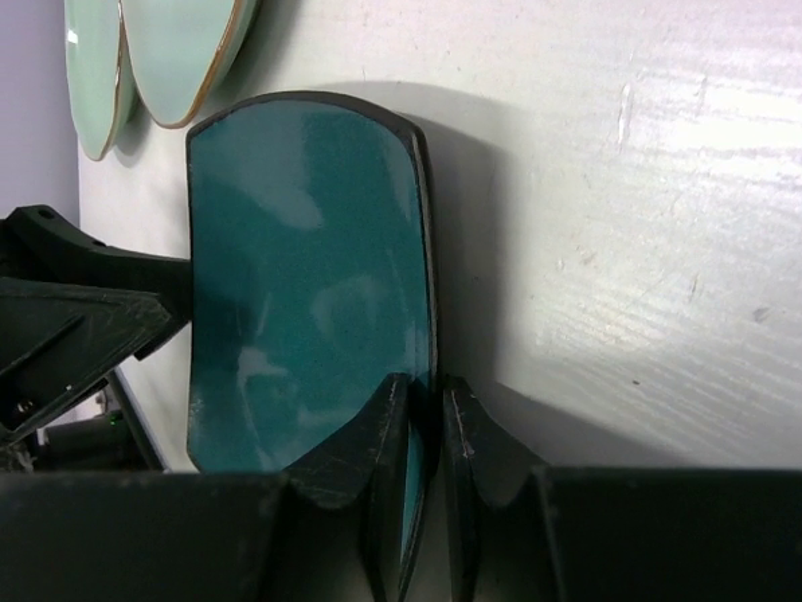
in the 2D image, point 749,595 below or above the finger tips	Below.
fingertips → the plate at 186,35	25.1 cm.
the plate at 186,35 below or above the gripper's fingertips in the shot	Above.
